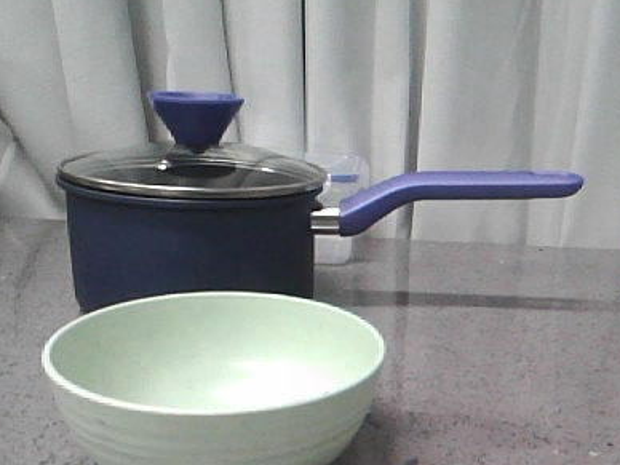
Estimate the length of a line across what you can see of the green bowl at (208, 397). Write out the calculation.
Real size ≈ 11.3 cm
Edge pixels: (55, 397), (373, 397)
Size in pixels = 373 − 55 = 318 px
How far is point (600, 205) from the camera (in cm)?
72.4
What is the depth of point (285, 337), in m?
0.378
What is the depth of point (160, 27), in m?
0.691
